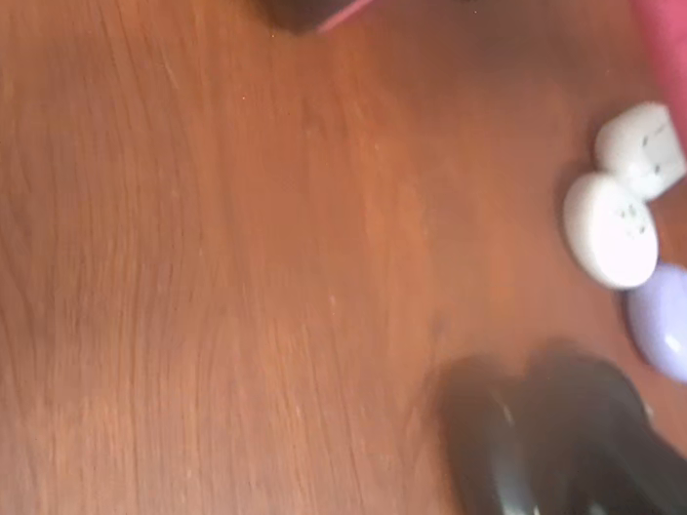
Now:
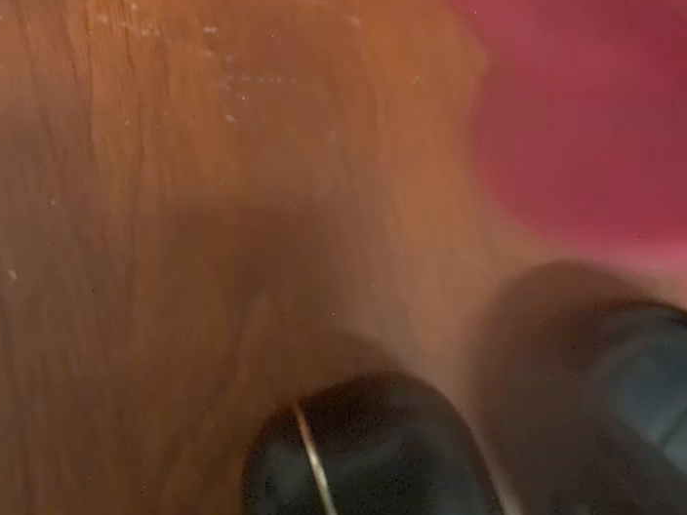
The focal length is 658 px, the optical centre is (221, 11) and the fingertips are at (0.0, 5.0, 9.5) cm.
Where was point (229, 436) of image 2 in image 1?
[432, 406]
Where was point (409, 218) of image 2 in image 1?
[500, 303]
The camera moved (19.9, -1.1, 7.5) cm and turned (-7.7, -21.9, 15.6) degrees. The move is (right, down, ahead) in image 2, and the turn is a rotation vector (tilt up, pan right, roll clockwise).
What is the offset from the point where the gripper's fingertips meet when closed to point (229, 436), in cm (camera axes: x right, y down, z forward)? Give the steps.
In image 1: (432, 406)
Lens distortion: small
Corrected for the turn = (432, 406) rotated by (7.7, 21.9, -15.6) degrees = (851, 259)
Shift in x = 851 − 229 = 622 px
Pixels from centre = 851 − 221 = 630 px
Depth = (focal length × move right − pixels from centre × move ahead) ÷ shift = (658 × 19.9 − 630 × 7.5) ÷ 622 = (13094.2 − 4725) ÷ 622 = 8369.2 ÷ 622 = 13.5 cm
Right of the camera ≈ 0.2 cm
Down from the camera ≈ 8.2 cm
Offset = (right, down, depth) − fingertips = (0.2, 8.2, 13.5) − (0.0, 5.0, 9.5) = (0.2, 3.2, 4.0) cm
Between the fingers? no
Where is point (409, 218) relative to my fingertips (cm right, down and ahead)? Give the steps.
In image 1: (500, 303)
Lens distortion: small
Corrected for the turn = (500, 303) rotated by (7.7, 21.9, -15.6) degrees = (932, 130)
Shift in x = 932 − 409 = 523 px
Pixels from centre = 932 − 221 = 711 px
Depth = (focal length × move right − pixels from centre × move ahead) ÷ shift = (658 × 19.9 − 711 × 7.5) ÷ 523 = (13094.2 − 5332.5) ÷ 523 = 7761.7 ÷ 523 = 14.8 cm
Right of the camera ≈ 4.3 cm
Down from the camera ≈ 4.4 cm
Offset = (right, down, depth) − fingertips = (4.3, 4.4, 14.8) − (0.0, 5.0, 9.5) = (4.3, -0.6, 5.3) cm
Between the fingers? no
